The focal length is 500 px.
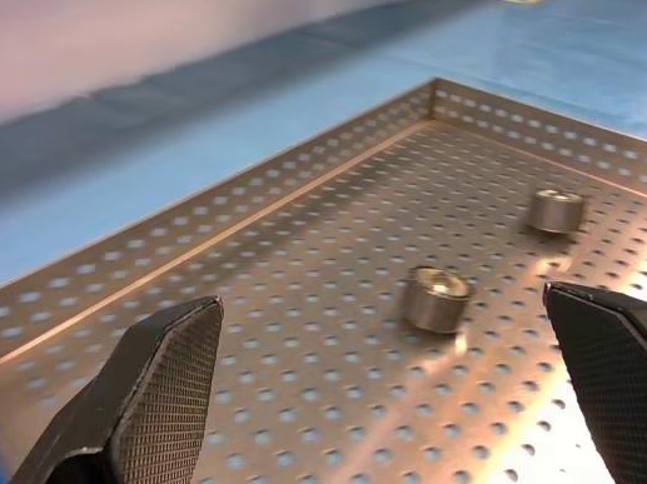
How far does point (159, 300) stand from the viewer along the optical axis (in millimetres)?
290

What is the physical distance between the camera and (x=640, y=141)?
1.177 ft

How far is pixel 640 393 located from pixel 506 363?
198mm

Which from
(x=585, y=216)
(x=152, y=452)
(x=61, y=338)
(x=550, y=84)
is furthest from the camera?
(x=550, y=84)

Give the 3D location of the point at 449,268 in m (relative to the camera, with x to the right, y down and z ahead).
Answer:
(0.081, 0.017, 0.316)

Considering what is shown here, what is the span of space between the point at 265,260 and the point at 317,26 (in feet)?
1.63

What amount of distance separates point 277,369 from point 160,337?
183 mm

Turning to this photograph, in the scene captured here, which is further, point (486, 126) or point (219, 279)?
point (486, 126)

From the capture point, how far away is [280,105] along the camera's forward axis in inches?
19.91

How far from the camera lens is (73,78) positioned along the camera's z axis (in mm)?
521

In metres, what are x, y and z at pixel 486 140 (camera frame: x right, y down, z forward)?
(0.148, -0.092, 0.442)

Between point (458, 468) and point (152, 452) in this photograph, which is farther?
point (458, 468)

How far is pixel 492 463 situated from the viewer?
0.22m

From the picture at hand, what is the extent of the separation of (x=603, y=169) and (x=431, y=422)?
0.894 feet

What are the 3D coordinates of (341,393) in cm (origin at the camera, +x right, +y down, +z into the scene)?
(0.9, 7.5, 24.5)

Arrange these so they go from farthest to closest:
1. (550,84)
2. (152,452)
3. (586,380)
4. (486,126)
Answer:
(550,84), (486,126), (586,380), (152,452)

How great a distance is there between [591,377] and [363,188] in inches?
11.93

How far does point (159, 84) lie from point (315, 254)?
33.6 centimetres

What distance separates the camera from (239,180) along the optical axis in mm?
334

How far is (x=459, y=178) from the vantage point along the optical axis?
1.298 ft

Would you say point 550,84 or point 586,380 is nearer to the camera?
point 586,380

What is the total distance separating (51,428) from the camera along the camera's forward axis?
0.207 feet

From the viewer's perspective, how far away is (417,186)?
15.21 inches
